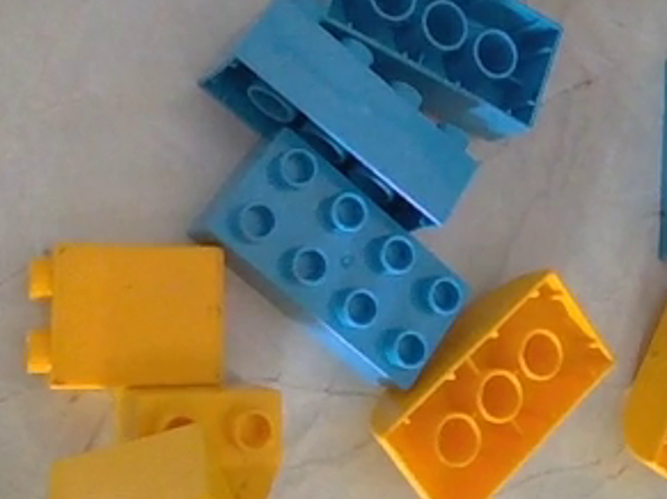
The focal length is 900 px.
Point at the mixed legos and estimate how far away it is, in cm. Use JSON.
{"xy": [354, 257], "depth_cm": 21.6}
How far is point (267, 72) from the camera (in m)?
0.200
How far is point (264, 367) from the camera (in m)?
0.225
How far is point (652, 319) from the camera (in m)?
0.270
